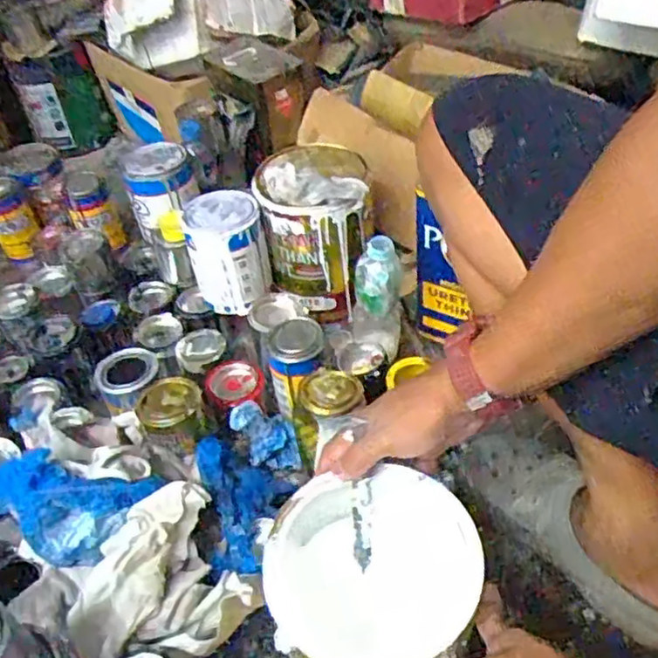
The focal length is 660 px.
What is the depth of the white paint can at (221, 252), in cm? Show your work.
Endpoints: (214, 191), (242, 316)
True size ≈ 17.8 cm
Apparent size = √((242 - 214)² + (316 - 191)²) = 128 px
Distance = focal length × true size / apparent size = 660 × 17.8 / 128 = 91.8 cm
